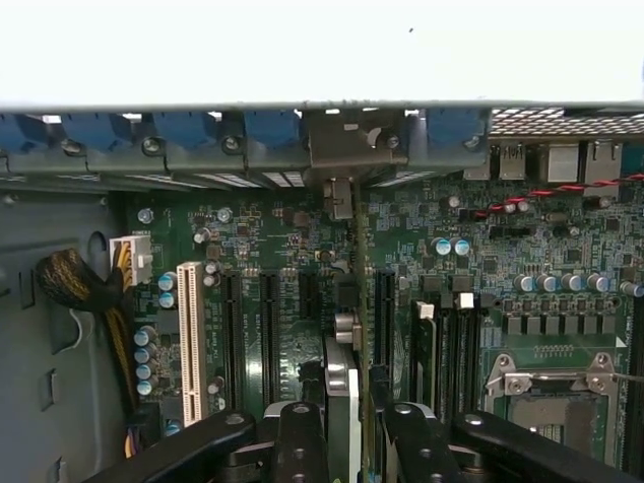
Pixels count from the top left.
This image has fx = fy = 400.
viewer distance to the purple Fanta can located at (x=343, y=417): not visible
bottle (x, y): no bottle in view
